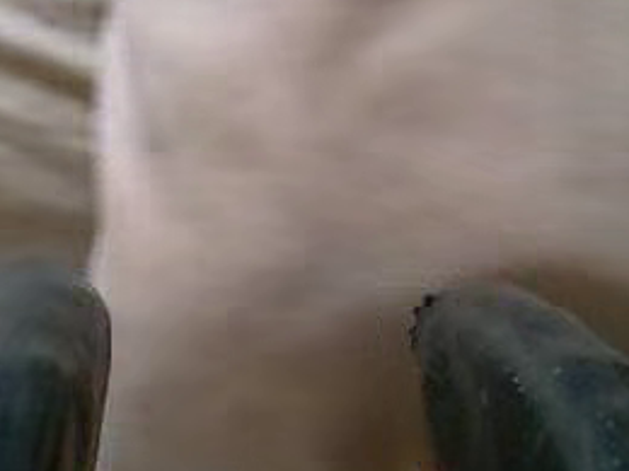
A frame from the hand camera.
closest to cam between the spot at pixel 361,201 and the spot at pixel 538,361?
spot at pixel 538,361
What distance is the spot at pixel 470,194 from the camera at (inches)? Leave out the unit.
4.6
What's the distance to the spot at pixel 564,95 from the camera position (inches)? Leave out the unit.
4.1
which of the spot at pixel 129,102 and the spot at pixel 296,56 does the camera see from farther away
spot at pixel 129,102
